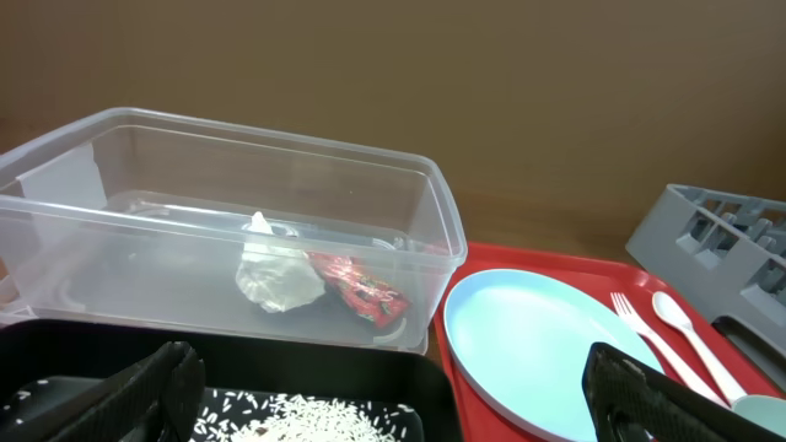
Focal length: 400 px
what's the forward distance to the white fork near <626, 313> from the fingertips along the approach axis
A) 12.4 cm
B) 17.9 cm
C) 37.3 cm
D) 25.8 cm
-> D) 25.8 cm
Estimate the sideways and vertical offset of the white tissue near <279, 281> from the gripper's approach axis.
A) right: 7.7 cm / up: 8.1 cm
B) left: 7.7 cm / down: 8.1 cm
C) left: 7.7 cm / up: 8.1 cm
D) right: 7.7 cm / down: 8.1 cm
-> B) left: 7.7 cm / down: 8.1 cm
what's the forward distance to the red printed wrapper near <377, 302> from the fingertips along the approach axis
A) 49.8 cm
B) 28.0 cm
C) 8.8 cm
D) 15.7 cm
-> D) 15.7 cm
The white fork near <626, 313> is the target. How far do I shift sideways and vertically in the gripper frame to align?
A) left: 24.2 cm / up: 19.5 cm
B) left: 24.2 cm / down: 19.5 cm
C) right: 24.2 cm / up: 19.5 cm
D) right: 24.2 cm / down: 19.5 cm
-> D) right: 24.2 cm / down: 19.5 cm
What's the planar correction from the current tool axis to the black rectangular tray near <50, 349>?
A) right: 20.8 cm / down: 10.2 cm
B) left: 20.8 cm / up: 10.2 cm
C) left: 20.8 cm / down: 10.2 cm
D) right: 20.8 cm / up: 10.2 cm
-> C) left: 20.8 cm / down: 10.2 cm
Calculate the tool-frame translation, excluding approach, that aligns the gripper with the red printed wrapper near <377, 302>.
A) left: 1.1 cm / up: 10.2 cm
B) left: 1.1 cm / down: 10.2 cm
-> B) left: 1.1 cm / down: 10.2 cm
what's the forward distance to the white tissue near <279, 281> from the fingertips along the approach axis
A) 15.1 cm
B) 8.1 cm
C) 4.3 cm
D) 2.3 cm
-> A) 15.1 cm
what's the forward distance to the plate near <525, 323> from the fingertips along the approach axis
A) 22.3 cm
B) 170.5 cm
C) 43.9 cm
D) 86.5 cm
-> A) 22.3 cm
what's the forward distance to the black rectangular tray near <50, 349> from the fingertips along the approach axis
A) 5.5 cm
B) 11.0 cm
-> B) 11.0 cm
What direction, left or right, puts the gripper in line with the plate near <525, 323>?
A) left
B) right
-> B) right
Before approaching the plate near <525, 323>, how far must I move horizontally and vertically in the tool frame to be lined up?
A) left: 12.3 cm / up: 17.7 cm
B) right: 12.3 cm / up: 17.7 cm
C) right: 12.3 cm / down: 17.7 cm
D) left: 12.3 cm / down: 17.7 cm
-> C) right: 12.3 cm / down: 17.7 cm
